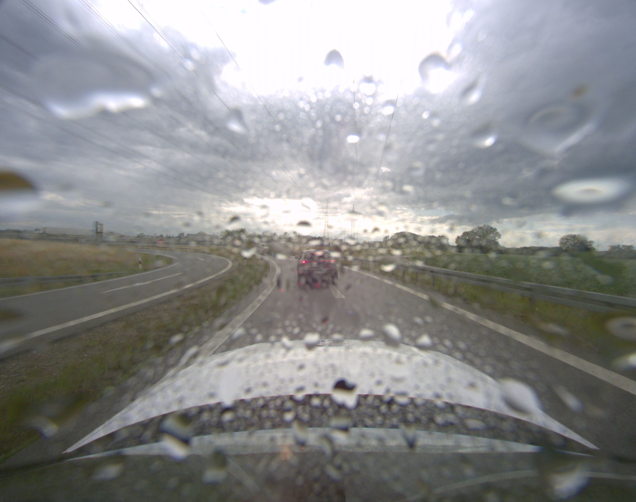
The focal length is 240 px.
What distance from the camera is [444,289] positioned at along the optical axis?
28.9 feet

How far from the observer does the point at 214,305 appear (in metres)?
6.85

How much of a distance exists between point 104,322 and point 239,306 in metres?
2.83

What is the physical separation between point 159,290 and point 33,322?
3811mm

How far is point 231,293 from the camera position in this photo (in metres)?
8.07

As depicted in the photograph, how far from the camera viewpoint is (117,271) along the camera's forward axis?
1731 centimetres

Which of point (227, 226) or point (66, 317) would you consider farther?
point (227, 226)

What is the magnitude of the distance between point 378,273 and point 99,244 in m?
86.3

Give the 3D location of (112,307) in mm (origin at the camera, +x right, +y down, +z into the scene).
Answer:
(-5187, 1419, 5889)

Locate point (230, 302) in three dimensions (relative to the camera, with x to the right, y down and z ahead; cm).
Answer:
(-278, 158, 716)

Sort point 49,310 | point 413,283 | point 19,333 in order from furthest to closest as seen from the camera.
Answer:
point 413,283 → point 49,310 → point 19,333

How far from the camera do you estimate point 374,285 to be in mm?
9622

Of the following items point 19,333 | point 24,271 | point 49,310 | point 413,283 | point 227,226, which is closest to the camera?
point 19,333

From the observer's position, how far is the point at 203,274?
48.4 feet

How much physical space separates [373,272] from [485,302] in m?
8.52

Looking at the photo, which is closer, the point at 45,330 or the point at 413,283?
the point at 45,330

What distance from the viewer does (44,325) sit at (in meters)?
4.58

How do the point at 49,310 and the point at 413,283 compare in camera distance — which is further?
the point at 413,283

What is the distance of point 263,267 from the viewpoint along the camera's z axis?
63.2 feet

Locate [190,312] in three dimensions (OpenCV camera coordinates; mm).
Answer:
(-3208, 1517, 5774)

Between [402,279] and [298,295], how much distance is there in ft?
16.4

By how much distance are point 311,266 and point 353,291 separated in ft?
7.31

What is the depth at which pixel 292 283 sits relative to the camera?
31.1 feet
